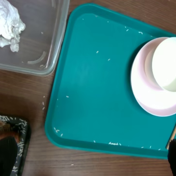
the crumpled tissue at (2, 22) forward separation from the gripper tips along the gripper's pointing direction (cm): 20.5
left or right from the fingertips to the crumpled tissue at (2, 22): left
